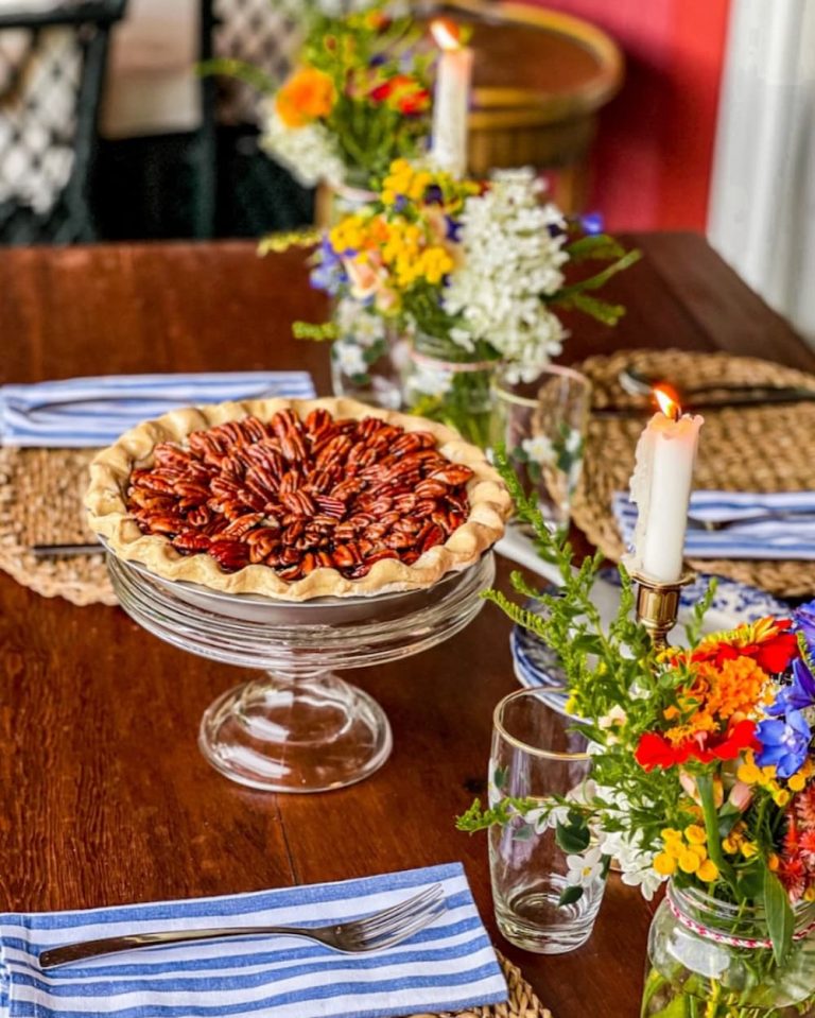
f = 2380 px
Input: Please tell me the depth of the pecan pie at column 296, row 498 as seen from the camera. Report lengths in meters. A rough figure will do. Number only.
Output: 1.4
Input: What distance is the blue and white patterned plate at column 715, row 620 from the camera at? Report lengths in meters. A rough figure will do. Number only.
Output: 1.5
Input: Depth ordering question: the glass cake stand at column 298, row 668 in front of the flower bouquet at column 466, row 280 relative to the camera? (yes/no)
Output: Yes.
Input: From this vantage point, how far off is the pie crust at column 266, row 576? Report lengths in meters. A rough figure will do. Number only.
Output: 1.3
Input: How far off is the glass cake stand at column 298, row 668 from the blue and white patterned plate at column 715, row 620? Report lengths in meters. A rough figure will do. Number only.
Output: 0.3
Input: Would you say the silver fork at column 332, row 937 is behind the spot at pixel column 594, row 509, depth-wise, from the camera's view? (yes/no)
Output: No.
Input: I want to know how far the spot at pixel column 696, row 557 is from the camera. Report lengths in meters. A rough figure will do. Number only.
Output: 1.6
